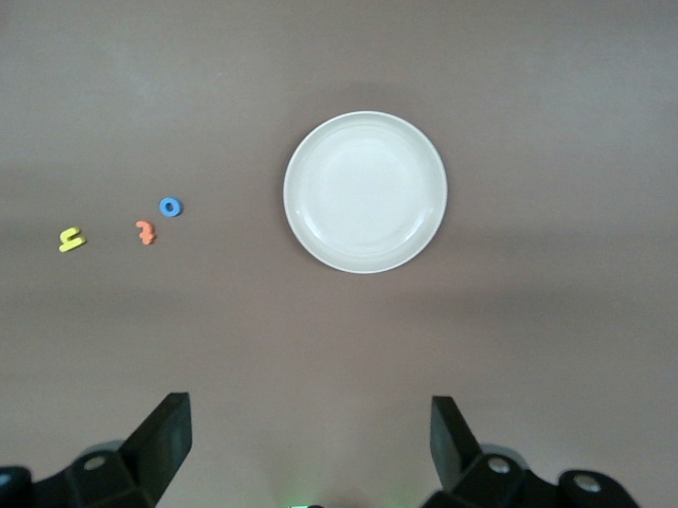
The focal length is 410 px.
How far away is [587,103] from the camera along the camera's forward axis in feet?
1.629

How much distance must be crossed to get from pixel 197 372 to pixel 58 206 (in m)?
0.291

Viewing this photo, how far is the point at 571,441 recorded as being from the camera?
2.048ft

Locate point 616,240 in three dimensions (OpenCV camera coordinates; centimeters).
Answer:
(36.6, -2.0, 54.2)

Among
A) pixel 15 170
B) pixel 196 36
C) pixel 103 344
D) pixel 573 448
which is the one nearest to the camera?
pixel 196 36

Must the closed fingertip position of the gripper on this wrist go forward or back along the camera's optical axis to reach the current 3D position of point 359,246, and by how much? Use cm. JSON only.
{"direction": "forward", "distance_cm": 37.6}

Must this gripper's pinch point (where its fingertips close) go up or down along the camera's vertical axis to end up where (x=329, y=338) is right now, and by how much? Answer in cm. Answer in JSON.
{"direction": "down", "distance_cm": 5.7}

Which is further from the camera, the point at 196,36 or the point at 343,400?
the point at 343,400

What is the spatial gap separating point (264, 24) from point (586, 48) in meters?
0.381

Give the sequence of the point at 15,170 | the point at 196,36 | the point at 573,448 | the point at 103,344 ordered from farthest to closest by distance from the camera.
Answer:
the point at 573,448, the point at 103,344, the point at 15,170, the point at 196,36

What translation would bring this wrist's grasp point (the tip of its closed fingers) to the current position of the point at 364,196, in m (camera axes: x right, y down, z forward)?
(0.040, -0.136, 0.361)

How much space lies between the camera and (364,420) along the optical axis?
616mm

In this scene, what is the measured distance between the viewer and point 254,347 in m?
0.586

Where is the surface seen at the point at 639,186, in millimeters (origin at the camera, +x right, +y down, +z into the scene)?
(384, -89, 523)

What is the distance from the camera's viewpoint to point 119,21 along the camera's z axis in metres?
0.477

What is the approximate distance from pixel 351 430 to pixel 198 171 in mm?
433

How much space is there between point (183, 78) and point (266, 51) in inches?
4.17

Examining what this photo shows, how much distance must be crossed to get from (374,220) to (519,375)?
1.033ft

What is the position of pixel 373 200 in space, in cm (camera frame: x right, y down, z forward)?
(4.1, -7.1, 52.6)

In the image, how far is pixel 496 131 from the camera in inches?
19.94

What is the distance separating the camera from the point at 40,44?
484 millimetres

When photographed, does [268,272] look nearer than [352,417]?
Yes

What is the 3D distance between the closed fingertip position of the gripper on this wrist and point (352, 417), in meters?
0.488

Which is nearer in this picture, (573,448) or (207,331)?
(207,331)

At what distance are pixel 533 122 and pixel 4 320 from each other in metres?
0.764

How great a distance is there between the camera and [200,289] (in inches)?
22.16

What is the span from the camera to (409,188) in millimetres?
520
